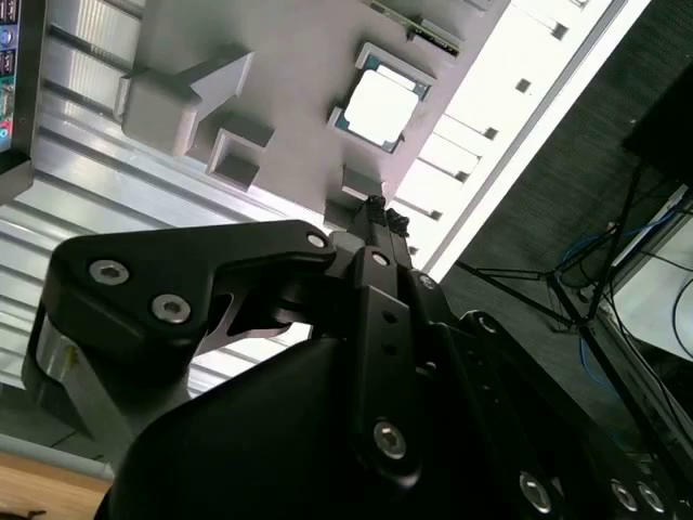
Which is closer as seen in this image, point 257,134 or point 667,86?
point 257,134

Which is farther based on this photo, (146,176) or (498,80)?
(146,176)

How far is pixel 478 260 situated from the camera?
138.1 cm

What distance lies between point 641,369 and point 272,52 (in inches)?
44.86

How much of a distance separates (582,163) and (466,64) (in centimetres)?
107.4

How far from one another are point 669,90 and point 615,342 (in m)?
0.652

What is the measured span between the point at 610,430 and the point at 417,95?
2024 millimetres

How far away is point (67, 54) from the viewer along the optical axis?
311mm

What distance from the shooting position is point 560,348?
1.559 meters

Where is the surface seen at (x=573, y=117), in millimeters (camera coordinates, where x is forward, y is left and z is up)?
(1128, -606, 372)

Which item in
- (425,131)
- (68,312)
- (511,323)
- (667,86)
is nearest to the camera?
(68,312)

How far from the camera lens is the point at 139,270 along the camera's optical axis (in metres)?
0.077

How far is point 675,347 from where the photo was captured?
1.361 m

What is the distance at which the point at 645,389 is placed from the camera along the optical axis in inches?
40.35

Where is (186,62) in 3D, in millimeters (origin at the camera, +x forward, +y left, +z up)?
(306, 113, 141)

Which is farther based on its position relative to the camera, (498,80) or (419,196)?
(419,196)

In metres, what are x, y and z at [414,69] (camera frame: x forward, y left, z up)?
(0.292, -0.047, 0.128)

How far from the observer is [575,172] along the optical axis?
1.211 meters

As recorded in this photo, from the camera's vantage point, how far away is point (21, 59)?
11.66 inches

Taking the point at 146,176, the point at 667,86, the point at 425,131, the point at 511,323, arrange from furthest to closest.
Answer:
the point at 511,323, the point at 667,86, the point at 146,176, the point at 425,131

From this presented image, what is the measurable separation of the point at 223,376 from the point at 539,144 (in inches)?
15.55

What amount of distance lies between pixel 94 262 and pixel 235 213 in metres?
0.311

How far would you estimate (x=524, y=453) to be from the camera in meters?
0.072
